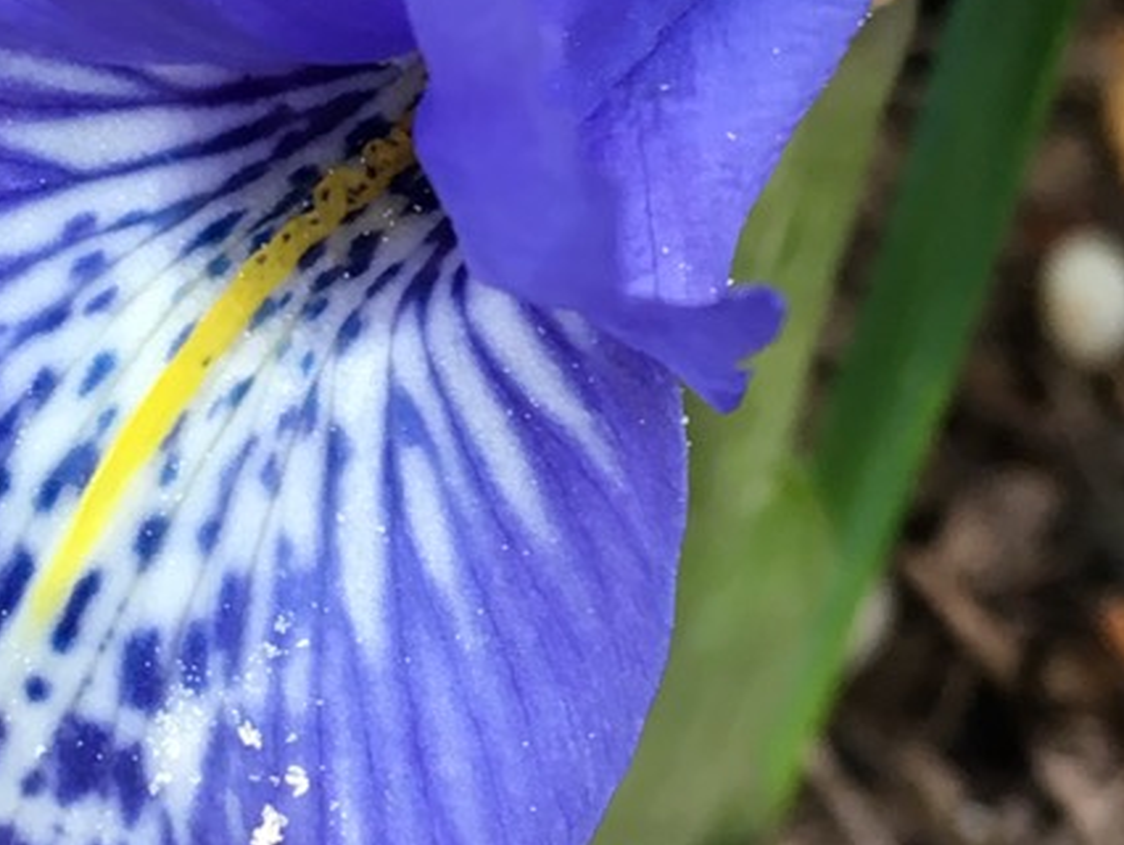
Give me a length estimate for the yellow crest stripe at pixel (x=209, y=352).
About 1.7 centimeters
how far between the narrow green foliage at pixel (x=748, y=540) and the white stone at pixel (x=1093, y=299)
About 4.5 centimeters
